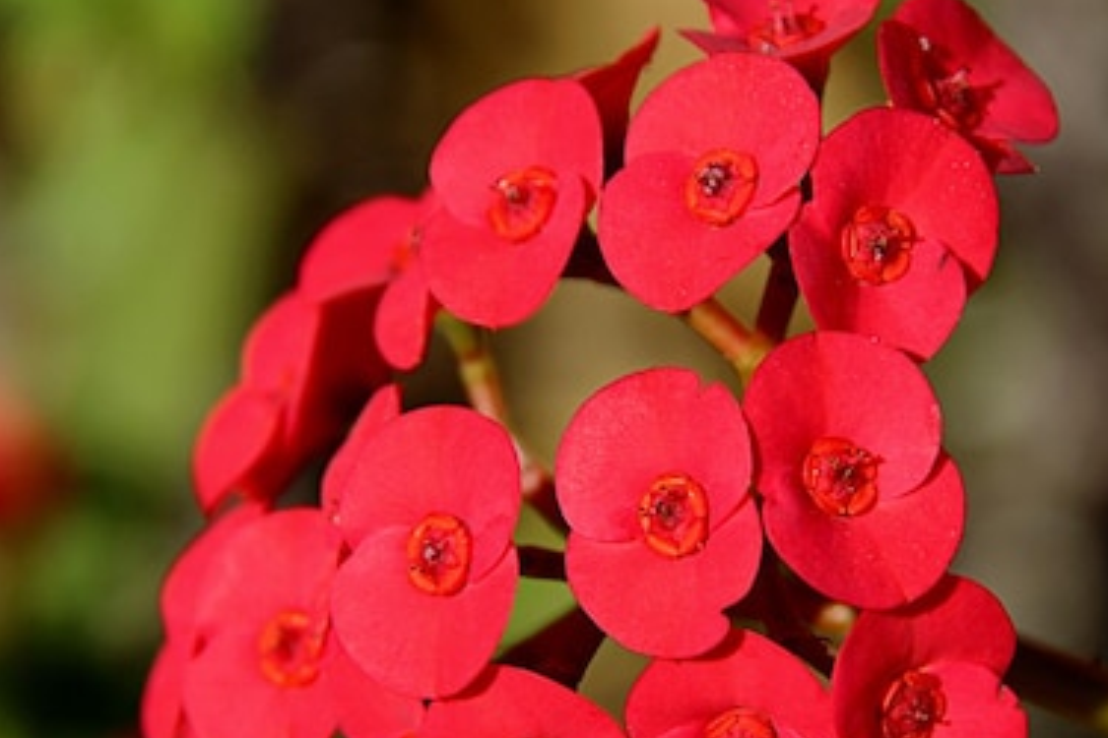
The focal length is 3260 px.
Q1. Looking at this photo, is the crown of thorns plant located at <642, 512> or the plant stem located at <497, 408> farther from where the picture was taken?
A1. The plant stem.

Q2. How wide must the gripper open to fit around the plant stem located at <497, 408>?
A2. 0.2 centimeters.

